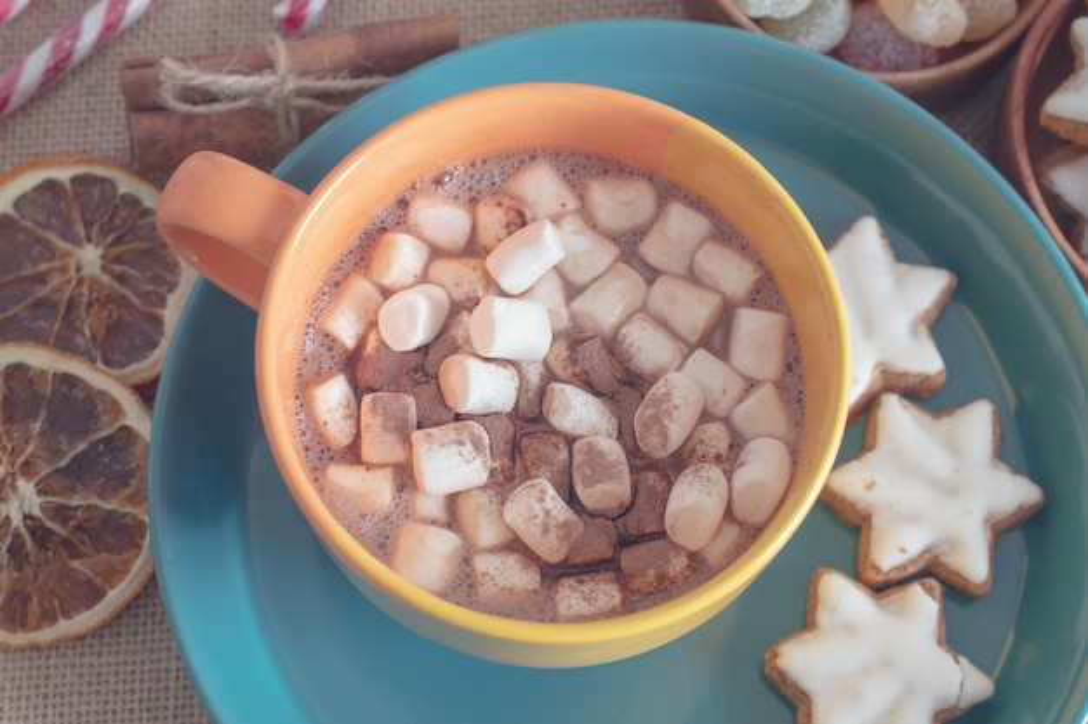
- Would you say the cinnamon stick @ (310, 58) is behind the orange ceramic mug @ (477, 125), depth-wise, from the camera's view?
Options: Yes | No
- Yes
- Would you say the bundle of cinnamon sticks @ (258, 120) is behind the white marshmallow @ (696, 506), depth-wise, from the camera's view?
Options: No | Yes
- Yes
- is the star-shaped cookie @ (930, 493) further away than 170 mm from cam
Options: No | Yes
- Yes
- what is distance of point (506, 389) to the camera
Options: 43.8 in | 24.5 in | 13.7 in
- 13.7 in
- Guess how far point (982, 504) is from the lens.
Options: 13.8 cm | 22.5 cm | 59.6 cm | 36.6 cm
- 36.6 cm
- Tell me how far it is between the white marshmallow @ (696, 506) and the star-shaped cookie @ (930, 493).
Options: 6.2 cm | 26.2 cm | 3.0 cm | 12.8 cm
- 6.2 cm
